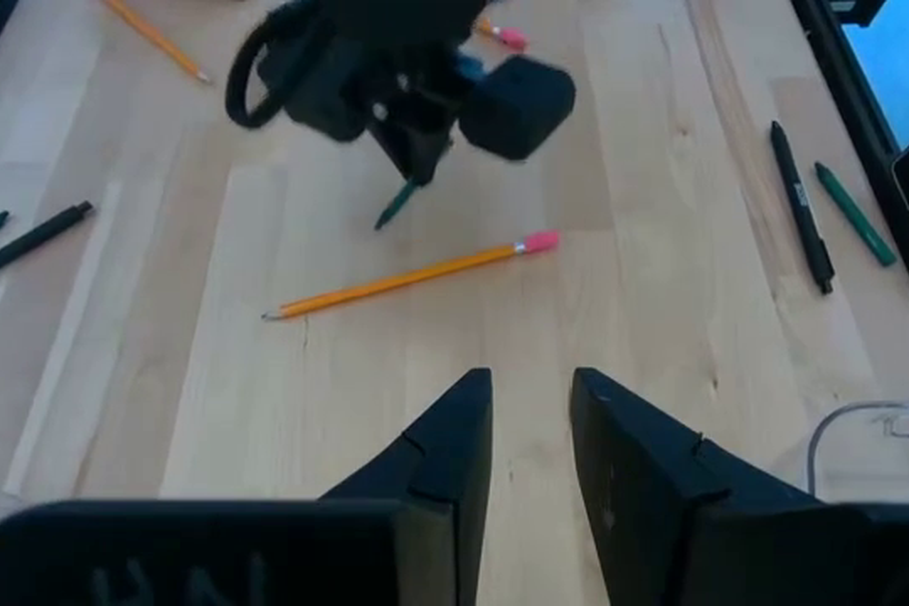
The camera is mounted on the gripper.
Left or right: which direction should I push the black pen at 815,249 to widen its gap from the photo's centre line?

right

Would a small move of the gripper to the camera's left take it farther from the black pen at 815,249?

yes

